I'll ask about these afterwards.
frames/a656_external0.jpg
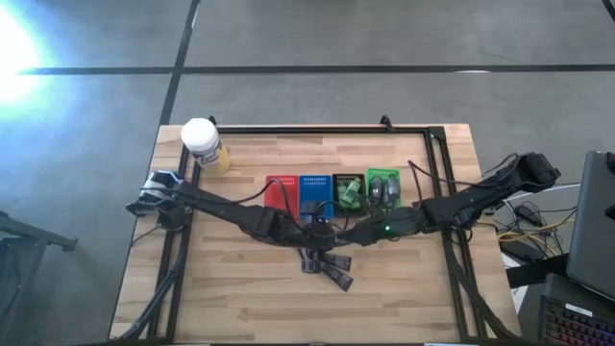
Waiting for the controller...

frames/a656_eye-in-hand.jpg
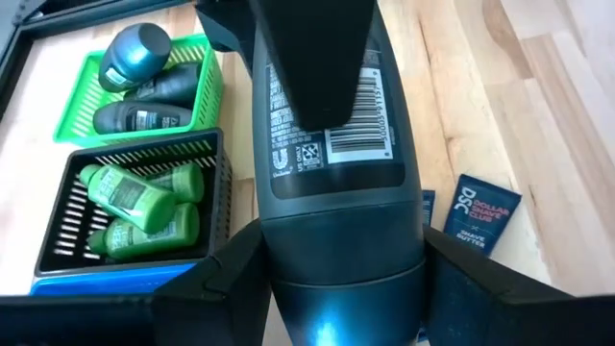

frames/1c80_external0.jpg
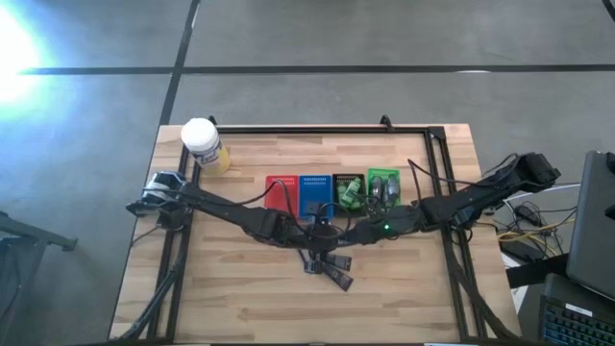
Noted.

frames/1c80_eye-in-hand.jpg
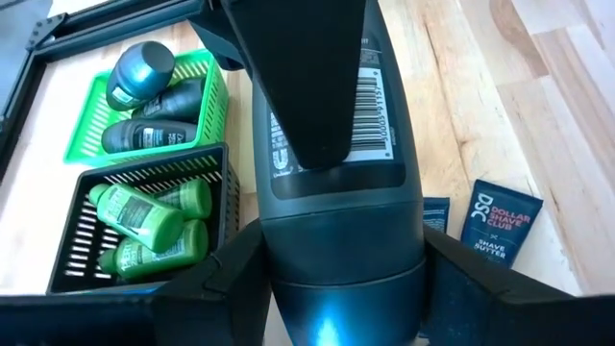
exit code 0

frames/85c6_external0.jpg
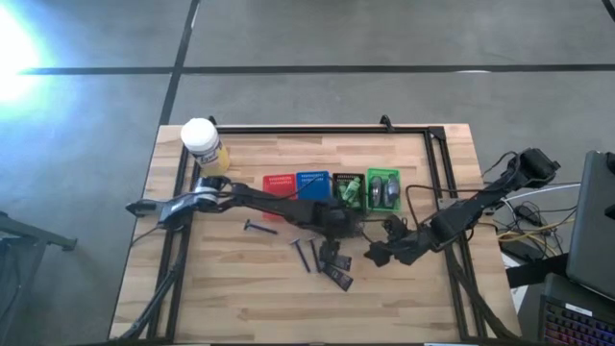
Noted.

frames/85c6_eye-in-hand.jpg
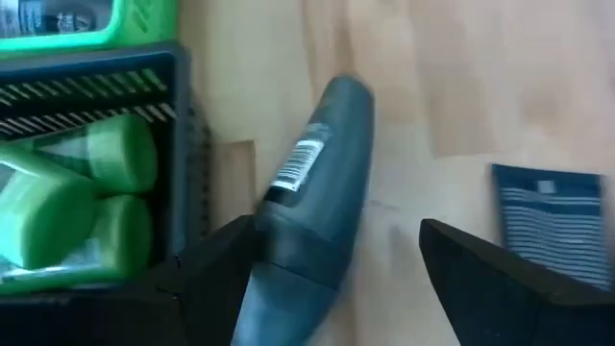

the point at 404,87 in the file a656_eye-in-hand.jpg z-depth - 30 cm
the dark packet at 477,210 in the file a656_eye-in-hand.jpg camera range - 23 cm
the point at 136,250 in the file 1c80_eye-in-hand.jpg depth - 27 cm
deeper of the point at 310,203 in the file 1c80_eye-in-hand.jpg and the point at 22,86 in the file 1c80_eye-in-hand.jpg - the point at 22,86 in the file 1c80_eye-in-hand.jpg
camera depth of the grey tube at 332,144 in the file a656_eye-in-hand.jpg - 7 cm
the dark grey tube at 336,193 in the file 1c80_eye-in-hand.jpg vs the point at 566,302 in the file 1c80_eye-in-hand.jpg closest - the point at 566,302 in the file 1c80_eye-in-hand.jpg
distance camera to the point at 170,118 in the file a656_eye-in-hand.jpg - 31 cm
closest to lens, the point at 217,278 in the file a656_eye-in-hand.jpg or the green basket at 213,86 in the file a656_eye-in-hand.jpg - the point at 217,278 in the file a656_eye-in-hand.jpg
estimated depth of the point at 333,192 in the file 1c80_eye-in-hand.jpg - 7 cm
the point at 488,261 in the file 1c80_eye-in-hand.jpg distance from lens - 7 cm
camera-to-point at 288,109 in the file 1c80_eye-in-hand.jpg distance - 6 cm
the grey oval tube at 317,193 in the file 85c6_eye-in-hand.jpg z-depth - 11 cm
